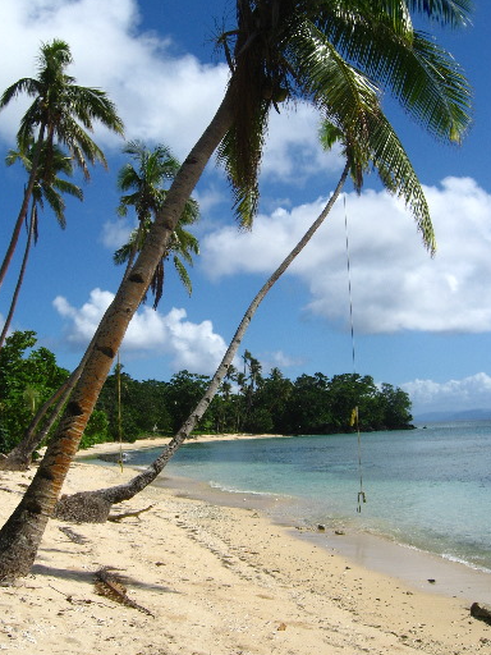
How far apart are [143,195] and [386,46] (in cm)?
1239

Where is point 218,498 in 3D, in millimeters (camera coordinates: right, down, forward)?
(-940, 5779, 18903)

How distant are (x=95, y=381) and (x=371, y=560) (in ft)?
23.2

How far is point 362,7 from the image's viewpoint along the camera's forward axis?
742 centimetres

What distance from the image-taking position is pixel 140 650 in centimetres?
427

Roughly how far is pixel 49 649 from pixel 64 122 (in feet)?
50.2

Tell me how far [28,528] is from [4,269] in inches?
458

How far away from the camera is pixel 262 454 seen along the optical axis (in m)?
46.8

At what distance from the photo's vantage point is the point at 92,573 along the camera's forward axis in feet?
21.0

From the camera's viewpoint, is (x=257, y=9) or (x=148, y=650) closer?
(x=148, y=650)

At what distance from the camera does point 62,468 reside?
5.47 meters

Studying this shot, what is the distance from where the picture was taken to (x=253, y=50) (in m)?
7.35

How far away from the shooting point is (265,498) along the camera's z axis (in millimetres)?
19149

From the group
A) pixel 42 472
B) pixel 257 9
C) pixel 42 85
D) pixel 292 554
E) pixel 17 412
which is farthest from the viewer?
pixel 17 412

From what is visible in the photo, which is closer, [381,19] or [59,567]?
[59,567]

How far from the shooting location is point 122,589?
5898 millimetres

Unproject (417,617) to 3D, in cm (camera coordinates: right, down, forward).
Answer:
(217, 365, 714)

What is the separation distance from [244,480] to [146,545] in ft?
56.1

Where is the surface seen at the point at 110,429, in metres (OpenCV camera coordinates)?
(-14.28, 10.75, 58.57)

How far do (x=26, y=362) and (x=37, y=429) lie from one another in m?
2.54

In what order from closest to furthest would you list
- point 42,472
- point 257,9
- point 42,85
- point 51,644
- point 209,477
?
point 51,644, point 42,472, point 257,9, point 42,85, point 209,477

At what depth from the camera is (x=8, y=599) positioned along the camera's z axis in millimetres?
4581

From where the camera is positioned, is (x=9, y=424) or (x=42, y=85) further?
(x=9, y=424)
